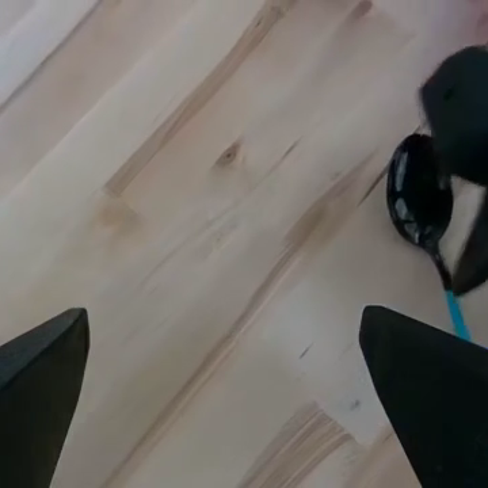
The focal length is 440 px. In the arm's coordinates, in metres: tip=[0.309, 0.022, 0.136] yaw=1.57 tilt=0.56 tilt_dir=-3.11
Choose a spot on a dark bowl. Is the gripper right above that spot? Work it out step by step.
Dark bowl: pixel (418, 204)
Where the gripper would land: (210, 336)
Error right in the image: about 0.123 m
Error up in the image: about 0.076 m
Image right, in the arm's axes = (cos(yaw), sin(yaw)) = (cos(1.57), sin(1.57)) = (0.001, 1.000)
Image up, in the arm's axes = (-sin(yaw), cos(yaw)) = (-1.000, 0.001)
Move = error right * image right + error up * image up = 0.123 * (0.001, 1.000) + 0.076 * (-1.000, 0.001) = (-0.076, 0.123) m
Target = tip + move = (0.309, 0.022) + (-0.076, 0.123) = (0.233, 0.145) m
Distance to move = sqrt((-0.076)^2 + 0.123^2) = 0.145 m
Lined up (within 0.02 m)? 0.145 >= 0.02, so no
